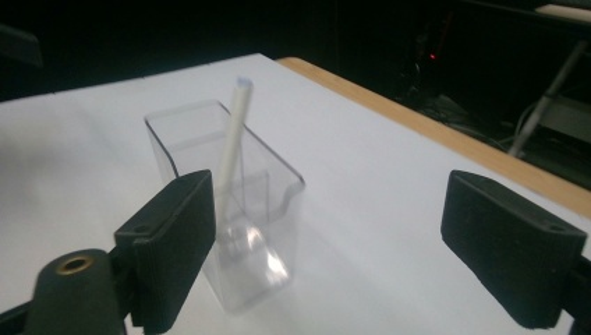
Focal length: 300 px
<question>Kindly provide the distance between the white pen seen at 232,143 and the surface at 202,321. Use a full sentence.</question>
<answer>As the crow flies, the white pen seen at 232,143 to the surface at 202,321 is 12.9 cm.</answer>
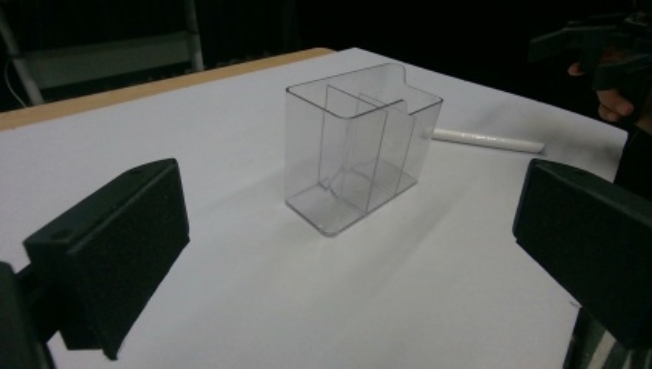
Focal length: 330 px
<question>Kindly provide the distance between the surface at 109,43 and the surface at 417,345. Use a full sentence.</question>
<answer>As the crow flies, the surface at 109,43 to the surface at 417,345 is 184.0 cm.</answer>
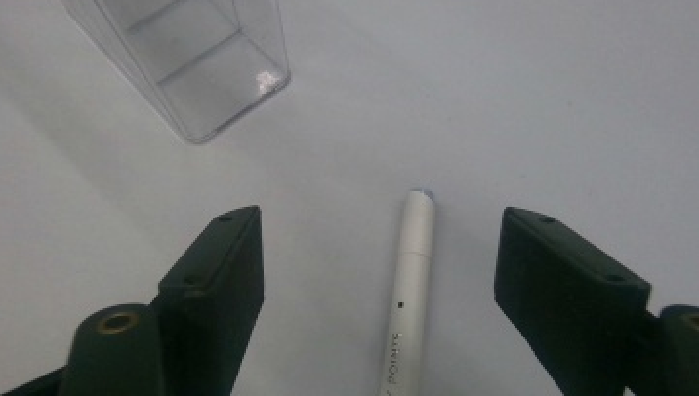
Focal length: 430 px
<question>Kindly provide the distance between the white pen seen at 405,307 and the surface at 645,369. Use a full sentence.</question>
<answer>As the crow flies, the white pen seen at 405,307 to the surface at 645,369 is 8.9 cm.</answer>
